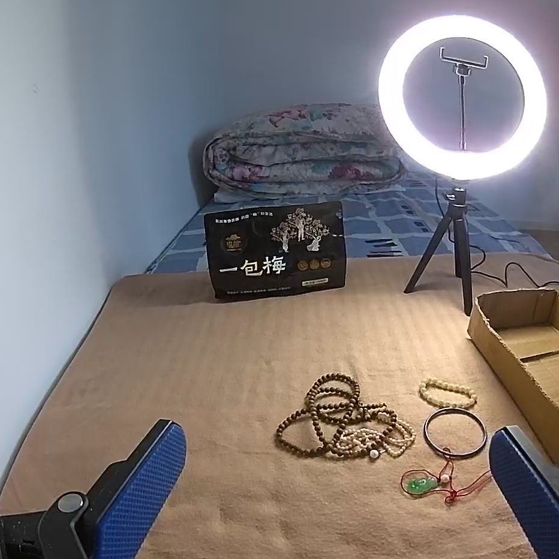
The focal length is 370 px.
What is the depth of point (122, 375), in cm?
46.2
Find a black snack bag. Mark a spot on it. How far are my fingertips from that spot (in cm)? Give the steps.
Where the fingertips would meet: pixel (332, 417), depth ≈ 13.1 cm
Black snack bag: pixel (275, 251), depth ≈ 61.0 cm
Forward = object depth − fingertip depth = 61.0 − 13.1 = 47.9 cm
Right of the fingertips ≈ -9.8 cm
Down from the fingertips ≈ -15.2 cm
Straight-line distance = √(forward² + right² + down²) = √(47.9² + (-9.8)² + (-15.2)²) = 51.2 cm
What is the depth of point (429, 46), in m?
0.41
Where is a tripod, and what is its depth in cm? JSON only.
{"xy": [461, 104], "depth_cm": 44.7}
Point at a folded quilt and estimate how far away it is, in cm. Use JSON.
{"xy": [295, 149], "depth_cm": 117.1}
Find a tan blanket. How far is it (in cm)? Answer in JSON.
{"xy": [224, 362], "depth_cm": 49.0}
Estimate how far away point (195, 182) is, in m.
1.18
